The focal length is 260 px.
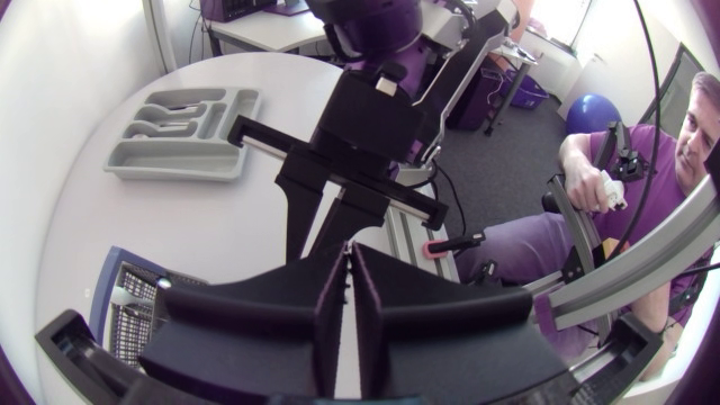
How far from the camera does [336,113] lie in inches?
4.27

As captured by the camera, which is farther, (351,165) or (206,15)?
(206,15)

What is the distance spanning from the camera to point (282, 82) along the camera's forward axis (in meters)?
0.671

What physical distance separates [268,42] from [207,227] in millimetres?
766

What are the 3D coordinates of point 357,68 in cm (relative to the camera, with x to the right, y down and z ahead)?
(0.5, -7.5, 15.5)

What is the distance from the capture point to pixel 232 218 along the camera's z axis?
0.416 metres

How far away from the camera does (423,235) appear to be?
398 millimetres

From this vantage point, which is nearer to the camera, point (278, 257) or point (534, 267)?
point (278, 257)

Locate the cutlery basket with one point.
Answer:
[138,309]

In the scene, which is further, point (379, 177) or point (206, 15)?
point (206, 15)

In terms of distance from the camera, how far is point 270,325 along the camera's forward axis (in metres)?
0.038

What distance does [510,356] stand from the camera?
3.0 centimetres

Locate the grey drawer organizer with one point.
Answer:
(169, 169)

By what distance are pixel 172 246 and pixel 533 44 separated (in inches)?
135.52

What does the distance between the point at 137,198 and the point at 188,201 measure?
0.462 ft

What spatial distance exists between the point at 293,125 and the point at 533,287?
0.615 m

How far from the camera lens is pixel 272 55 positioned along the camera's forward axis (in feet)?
2.522

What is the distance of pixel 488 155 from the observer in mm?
1673

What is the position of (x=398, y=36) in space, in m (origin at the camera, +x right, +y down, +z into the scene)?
(0.029, -0.085, 0.129)

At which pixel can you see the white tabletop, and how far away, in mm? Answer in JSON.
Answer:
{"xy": [169, 230], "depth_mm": 381}
